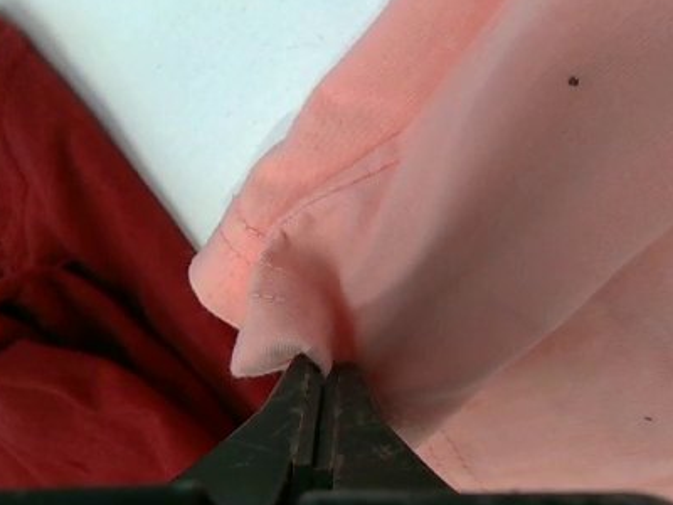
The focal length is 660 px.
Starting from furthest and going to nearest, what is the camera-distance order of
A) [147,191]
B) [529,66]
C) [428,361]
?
[147,191] → [428,361] → [529,66]

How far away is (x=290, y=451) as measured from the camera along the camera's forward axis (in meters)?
0.09

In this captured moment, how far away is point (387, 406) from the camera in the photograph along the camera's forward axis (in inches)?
5.69

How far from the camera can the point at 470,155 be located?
0.12 m

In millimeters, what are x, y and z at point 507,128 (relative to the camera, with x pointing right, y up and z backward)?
(29, 21, -111)

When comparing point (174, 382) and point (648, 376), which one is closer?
point (648, 376)

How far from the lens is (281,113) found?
15.3cm

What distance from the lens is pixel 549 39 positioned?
0.338 feet

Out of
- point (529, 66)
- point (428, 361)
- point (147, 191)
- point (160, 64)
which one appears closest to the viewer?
point (529, 66)

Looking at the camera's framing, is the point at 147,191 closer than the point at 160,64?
No

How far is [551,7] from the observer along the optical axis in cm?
10.1

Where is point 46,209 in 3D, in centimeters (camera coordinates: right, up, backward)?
(-8.4, 1.2, -19.4)

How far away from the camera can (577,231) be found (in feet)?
0.37

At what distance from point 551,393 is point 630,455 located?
0.02 m

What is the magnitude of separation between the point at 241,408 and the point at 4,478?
6.32 inches

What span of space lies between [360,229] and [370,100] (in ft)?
0.09

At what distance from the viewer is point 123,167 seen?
0.19 m

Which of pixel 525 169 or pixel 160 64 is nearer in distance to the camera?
pixel 525 169

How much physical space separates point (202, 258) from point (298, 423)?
0.08 m

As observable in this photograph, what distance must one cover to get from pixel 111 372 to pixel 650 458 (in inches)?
5.58

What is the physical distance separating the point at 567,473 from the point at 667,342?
4.5cm

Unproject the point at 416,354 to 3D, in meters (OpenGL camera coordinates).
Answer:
(0.017, -0.022, -0.138)

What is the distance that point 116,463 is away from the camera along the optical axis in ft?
0.72
